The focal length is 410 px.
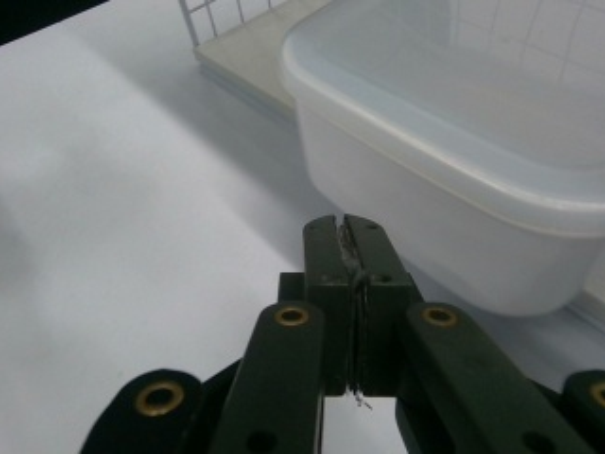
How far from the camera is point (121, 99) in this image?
279mm

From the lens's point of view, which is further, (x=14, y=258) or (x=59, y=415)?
(x=14, y=258)

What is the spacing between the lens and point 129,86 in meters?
0.289

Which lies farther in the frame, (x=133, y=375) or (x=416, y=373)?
(x=133, y=375)

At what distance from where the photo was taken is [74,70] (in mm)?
310

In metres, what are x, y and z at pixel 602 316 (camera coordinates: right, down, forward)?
(0.104, 0.031, 0.141)

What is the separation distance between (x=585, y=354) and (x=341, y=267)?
116 millimetres

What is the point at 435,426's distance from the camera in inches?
2.44

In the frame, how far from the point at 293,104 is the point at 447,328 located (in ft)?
0.590

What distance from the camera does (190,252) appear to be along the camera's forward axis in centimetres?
19.4

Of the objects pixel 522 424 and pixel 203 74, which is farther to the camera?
pixel 203 74

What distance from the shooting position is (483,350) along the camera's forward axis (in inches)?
2.43

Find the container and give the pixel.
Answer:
(492, 190)

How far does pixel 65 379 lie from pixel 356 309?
0.464ft

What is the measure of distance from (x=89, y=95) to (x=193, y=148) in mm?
109

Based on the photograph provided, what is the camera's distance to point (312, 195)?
0.206m

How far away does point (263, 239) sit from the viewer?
193 millimetres

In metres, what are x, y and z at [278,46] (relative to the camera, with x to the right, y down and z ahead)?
(-0.015, -0.118, 0.267)
